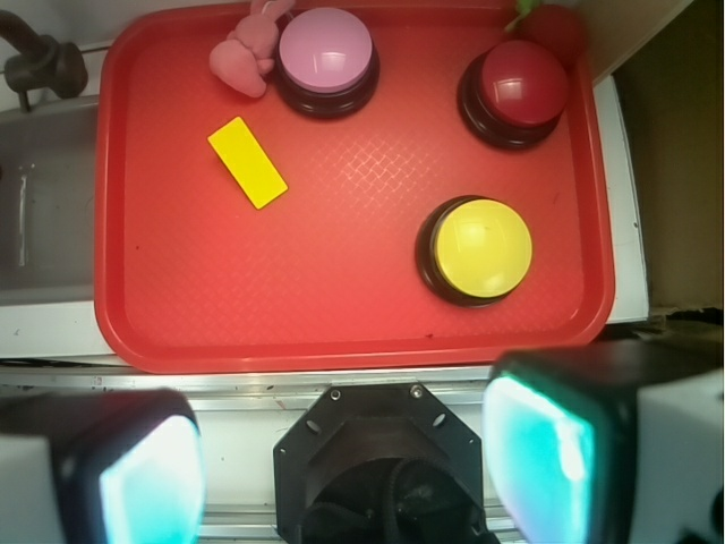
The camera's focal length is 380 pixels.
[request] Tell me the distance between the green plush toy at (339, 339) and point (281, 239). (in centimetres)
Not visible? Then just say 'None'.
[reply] None
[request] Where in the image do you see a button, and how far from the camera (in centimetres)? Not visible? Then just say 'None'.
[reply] (479, 248), 26.1 centimeters
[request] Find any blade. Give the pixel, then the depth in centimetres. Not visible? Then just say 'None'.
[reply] None
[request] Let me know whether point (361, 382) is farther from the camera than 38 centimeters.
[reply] Nope.
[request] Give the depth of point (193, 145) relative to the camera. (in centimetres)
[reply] 30.0
